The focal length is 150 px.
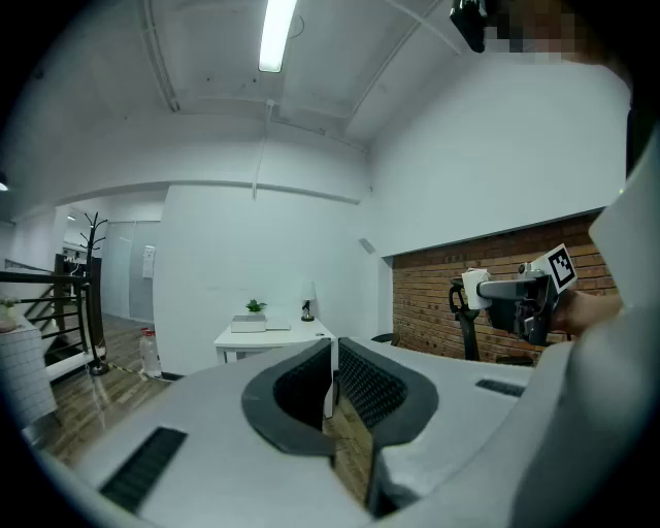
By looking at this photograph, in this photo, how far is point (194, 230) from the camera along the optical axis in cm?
128.2

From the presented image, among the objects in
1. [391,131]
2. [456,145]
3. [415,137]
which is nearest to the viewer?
[456,145]

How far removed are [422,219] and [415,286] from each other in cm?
68.3

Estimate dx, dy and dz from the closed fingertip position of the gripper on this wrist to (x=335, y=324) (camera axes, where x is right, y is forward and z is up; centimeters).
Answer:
(3.8, 159.7, -64.7)

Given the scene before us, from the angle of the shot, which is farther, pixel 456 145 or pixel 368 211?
pixel 368 211

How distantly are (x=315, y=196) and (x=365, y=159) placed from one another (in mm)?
1079

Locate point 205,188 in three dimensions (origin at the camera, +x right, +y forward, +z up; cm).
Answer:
(-138.3, 134.0, 82.5)

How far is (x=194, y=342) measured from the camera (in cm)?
116.9

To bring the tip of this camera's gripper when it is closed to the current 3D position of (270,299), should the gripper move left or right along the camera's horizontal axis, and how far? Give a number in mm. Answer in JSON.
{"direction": "left", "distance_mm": 625}

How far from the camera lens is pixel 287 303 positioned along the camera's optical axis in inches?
61.06

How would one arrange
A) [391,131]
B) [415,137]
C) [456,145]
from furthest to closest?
[391,131]
[415,137]
[456,145]

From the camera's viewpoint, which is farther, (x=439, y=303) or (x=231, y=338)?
(x=439, y=303)

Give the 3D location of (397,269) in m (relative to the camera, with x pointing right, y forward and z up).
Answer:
(0.783, 1.767, -0.078)

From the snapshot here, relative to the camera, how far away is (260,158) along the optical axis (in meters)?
1.517

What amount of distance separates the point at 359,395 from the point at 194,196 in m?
2.096

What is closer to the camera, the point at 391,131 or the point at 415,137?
the point at 415,137

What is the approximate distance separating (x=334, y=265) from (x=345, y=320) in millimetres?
656

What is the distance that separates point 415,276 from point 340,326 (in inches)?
38.95

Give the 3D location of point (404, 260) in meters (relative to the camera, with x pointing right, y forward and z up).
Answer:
(0.829, 1.671, 0.031)

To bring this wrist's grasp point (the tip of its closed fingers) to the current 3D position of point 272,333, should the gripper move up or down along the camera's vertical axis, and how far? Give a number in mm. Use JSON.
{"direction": "down", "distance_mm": 480}

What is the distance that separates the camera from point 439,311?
3.929ft

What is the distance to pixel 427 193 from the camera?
3.979 ft

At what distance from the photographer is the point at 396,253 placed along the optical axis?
1593 mm

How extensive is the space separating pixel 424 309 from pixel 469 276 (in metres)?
1.411

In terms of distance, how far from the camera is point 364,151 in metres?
2.033

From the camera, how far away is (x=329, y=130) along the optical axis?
1.838 metres

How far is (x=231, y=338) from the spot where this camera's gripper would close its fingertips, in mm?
1135
